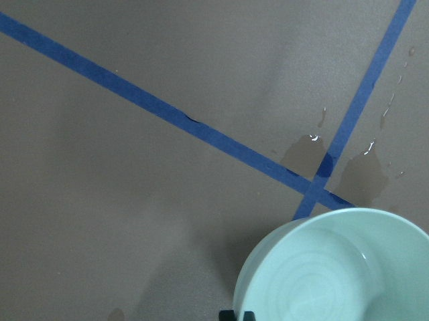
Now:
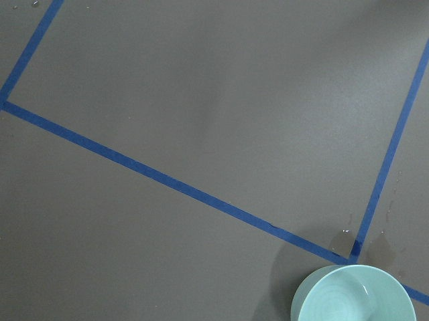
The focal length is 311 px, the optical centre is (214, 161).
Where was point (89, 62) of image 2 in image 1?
out of view
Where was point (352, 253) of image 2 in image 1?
[320, 173]
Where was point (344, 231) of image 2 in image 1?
[311, 136]
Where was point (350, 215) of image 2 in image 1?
[323, 111]
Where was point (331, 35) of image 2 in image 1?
out of view
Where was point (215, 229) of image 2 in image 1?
[88, 115]
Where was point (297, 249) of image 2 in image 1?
[228, 159]
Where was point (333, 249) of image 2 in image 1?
[289, 165]
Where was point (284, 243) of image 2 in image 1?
[208, 149]
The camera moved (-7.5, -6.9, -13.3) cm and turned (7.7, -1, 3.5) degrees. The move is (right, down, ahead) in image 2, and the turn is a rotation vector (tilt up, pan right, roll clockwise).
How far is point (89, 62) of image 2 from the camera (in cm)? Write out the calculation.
In image 1: out of view, so can't triangulate
Depth: about 32.3 cm
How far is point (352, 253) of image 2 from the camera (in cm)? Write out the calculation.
In image 1: (320, 173)
Lens distortion: small
Corrected for the turn = (320, 173) rotated by (-7.7, 1, -3.5) degrees = (329, 209)
Parallax in y = 209 - 253 = -44 px
Pixels from centre = 209 - 161 = 48 px
Depth = (focal length * move down - pixels from centre * move ahead) / parallax = (311 * (-6.9) - 48 * (-13.3)) / (-44) = (-2145.9 - (-638.4)) / (-44) = -1507.5 / (-44) = 34.3 cm
